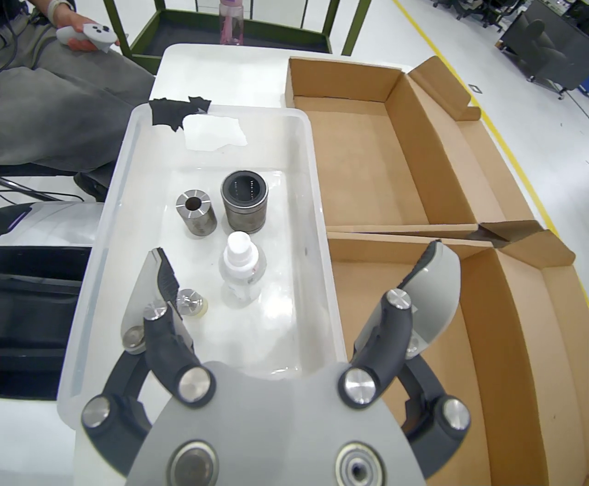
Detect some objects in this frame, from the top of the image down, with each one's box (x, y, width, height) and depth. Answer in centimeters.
pink water bottle: [219, 0, 25, 45], 61.4 cm
green metal cart: [104, 0, 267, 74], 77.7 cm
brown cardboard box: [285, 57, 248, 170], 39.1 cm
white plastic bin: [58, 105, 288, 323], 25.9 cm
metal cylinder: [221, 171, 47, 63], 26.7 cm
metal cylinder: [176, 190, 41, 47], 26.1 cm
metal cylinder: [177, 289, 31, 28], 21.7 cm

